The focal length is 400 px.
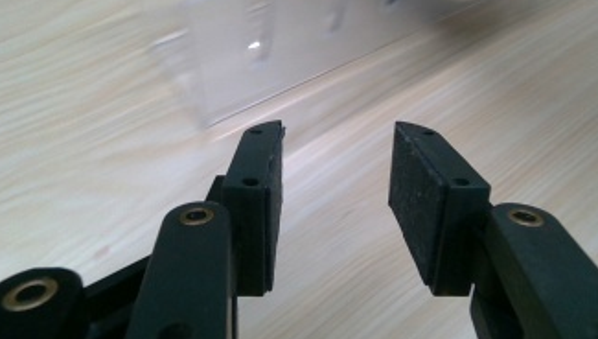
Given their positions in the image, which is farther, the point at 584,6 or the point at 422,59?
the point at 584,6

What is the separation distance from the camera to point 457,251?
3.24 inches

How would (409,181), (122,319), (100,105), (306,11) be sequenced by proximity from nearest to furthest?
(122,319), (409,181), (306,11), (100,105)

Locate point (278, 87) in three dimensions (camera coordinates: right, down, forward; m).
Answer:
(-0.010, -0.040, 0.196)

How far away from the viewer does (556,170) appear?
190mm

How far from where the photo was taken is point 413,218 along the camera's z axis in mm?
96

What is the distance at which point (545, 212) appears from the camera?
0.074 meters

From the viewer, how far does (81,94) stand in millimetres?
192

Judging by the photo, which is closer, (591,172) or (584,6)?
(591,172)

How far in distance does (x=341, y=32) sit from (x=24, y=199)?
0.507 ft

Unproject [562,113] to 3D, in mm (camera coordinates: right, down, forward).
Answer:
(142, -30, 209)

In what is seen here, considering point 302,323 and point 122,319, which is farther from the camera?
point 302,323

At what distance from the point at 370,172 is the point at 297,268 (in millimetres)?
56

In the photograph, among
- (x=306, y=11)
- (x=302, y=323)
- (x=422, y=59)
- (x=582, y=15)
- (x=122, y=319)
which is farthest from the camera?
(x=582, y=15)

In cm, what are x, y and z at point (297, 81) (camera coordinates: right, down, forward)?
(-0.1, -4.4, 20.1)

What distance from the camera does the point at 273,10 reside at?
154 mm

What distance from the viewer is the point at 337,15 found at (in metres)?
0.179

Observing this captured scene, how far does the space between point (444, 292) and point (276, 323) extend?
0.252 feet

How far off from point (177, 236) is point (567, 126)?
215 mm

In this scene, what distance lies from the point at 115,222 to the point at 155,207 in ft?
0.052

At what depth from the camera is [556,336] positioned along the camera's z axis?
0.051 metres

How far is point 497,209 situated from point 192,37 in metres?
0.115

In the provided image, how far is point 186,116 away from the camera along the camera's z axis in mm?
190
